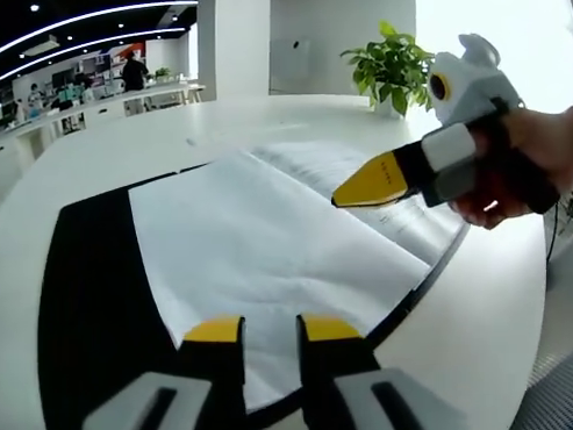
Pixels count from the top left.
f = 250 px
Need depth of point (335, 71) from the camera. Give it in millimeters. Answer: 2632 millimeters.
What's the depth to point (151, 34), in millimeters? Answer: 4326 millimeters.
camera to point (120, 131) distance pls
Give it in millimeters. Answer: 562 millimeters.
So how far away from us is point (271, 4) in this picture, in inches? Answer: 114.9 inches.
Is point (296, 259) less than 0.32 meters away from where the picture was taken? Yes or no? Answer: Yes.
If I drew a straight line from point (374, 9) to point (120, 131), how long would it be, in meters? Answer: 2.894 meters.
